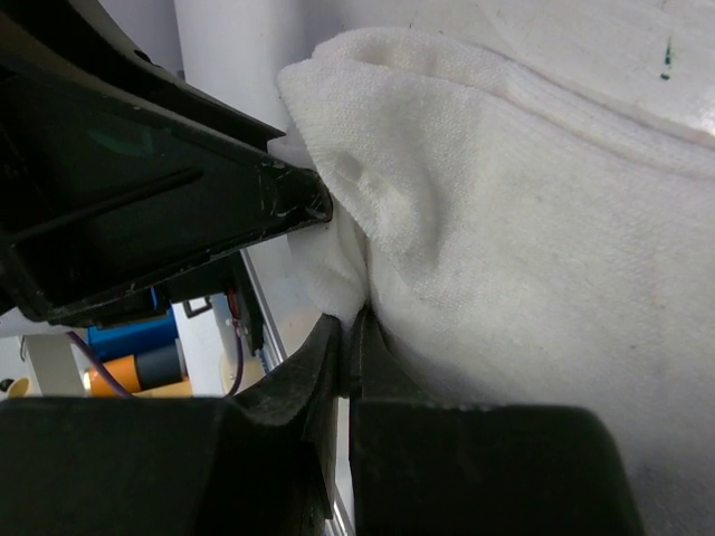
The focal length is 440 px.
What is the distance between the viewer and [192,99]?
0.463ft

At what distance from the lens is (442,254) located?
9.9cm

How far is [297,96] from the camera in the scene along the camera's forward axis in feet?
0.323

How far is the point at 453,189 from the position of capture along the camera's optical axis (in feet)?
0.299

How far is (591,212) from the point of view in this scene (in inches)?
2.57

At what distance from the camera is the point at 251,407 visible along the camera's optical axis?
0.230 ft

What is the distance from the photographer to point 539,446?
0.103ft

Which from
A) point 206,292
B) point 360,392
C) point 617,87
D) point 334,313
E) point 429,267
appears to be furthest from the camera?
point 206,292

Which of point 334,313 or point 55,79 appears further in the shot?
point 334,313

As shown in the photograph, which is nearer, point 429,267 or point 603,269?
point 603,269

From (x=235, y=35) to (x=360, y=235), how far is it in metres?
0.179

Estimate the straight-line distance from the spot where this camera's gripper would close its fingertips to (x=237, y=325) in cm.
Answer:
33.3

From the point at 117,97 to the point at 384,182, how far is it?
0.068 metres

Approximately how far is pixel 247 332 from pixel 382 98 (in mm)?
349

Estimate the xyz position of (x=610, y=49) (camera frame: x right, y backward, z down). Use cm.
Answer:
(3.2, -5.7, -2.8)

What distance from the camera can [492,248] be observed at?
86mm

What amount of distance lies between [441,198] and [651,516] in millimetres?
66

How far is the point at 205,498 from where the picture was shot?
31mm

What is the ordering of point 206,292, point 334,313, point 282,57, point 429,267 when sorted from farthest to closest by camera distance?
1. point 206,292
2. point 282,57
3. point 334,313
4. point 429,267

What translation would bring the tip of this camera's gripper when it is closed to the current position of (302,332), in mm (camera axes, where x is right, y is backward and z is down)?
(-32, -106, 20)

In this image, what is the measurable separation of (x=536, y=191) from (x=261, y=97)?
0.182 m

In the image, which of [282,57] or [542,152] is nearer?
[542,152]

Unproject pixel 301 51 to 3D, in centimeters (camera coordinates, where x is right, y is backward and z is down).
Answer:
(-2.4, -15.7, -7.7)

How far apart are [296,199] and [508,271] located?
0.060 metres

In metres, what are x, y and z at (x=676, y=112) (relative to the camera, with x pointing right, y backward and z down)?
(0.037, -0.052, -0.018)

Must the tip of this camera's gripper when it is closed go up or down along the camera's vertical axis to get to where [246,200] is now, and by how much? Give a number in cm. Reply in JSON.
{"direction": "up", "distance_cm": 3.6}

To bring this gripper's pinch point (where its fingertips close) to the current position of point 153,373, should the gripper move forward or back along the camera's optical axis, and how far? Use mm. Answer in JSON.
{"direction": "forward", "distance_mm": 1927}
